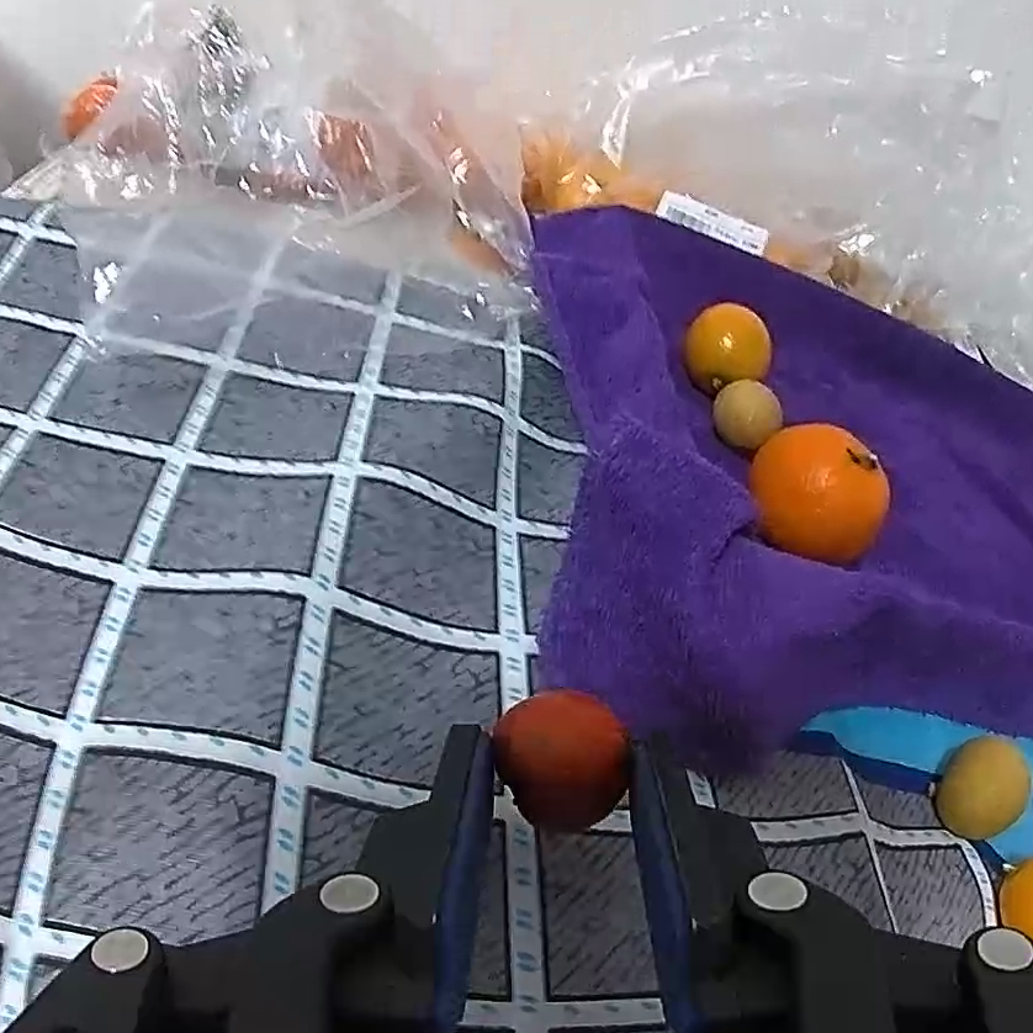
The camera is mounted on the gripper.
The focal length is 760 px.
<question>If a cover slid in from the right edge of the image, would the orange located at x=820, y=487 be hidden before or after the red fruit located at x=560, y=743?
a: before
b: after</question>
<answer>a: before</answer>
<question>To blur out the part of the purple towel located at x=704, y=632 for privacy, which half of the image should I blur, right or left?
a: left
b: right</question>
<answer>b: right</answer>
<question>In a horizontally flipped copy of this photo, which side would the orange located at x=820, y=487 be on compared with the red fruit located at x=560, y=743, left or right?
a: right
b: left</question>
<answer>b: left</answer>
